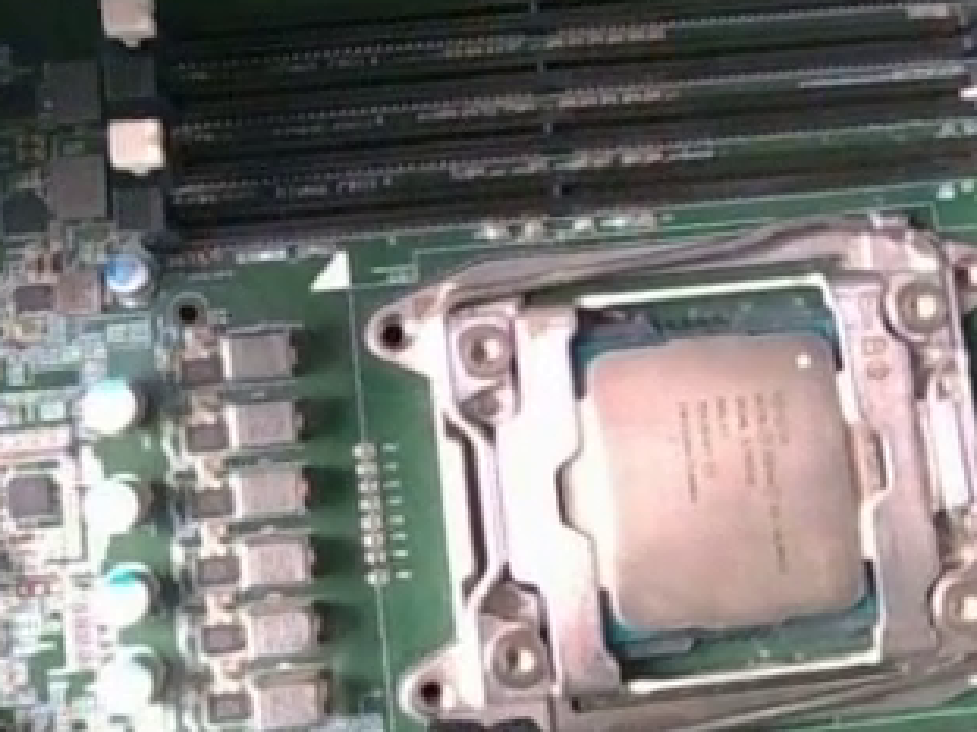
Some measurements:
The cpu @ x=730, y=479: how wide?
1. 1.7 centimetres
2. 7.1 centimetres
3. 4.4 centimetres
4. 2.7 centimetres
3

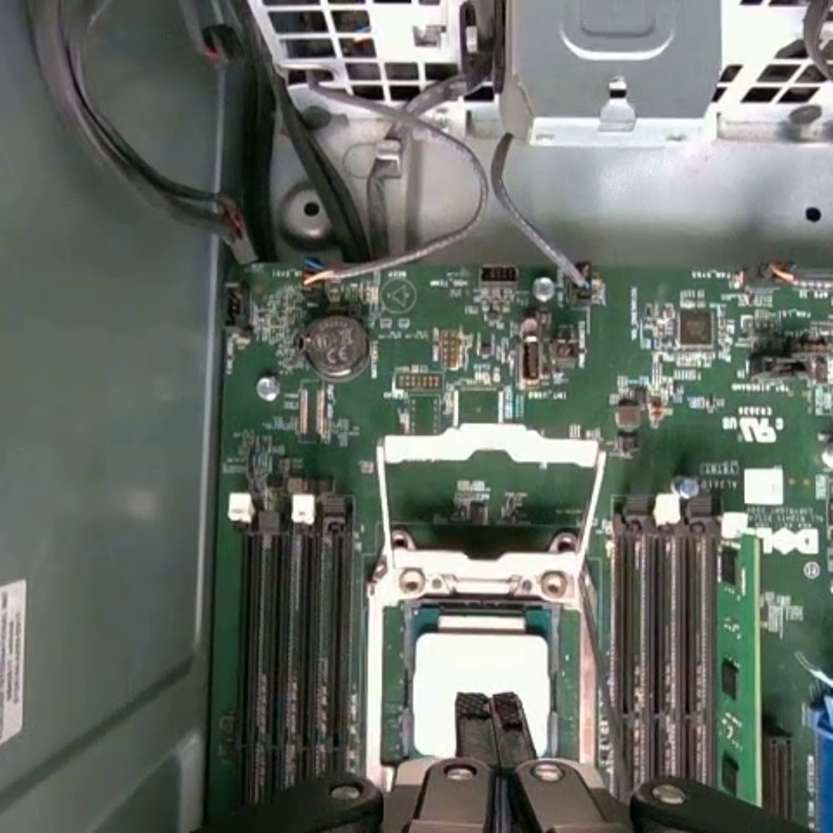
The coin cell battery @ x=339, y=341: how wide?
2.3 centimetres.

